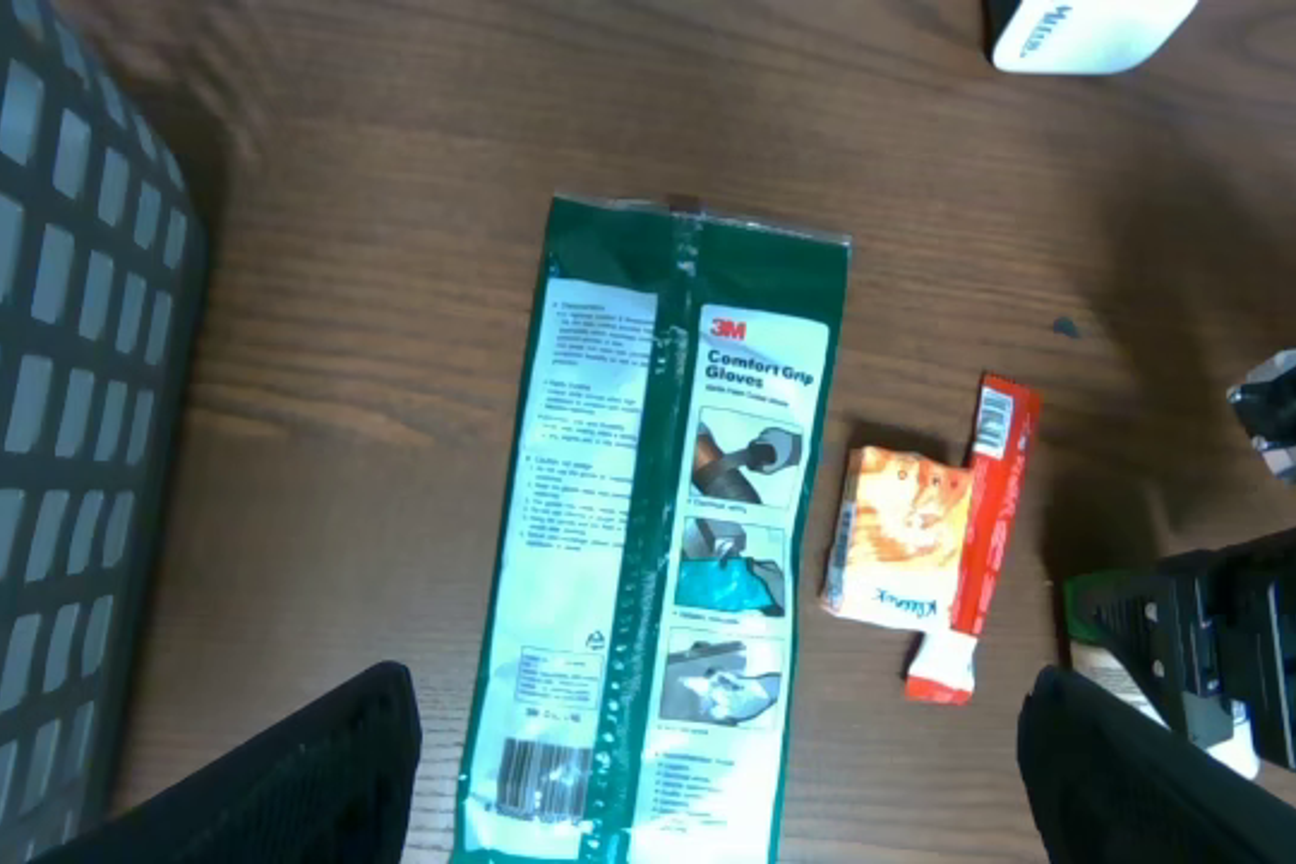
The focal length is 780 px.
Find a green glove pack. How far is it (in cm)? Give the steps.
Position in the image: (625, 754)
Endpoints: (503, 526), (798, 563)
Size in the image = √((798 − 503)² + (563 − 526)²) = 297 px
Real size ≈ 12.8 cm
Distance from the camera = focal length × real size / size in the image = 780 × 12.8 / 297 = 33.6 cm
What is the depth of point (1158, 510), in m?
0.387
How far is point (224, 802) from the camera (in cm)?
6.4
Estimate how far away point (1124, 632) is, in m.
0.306
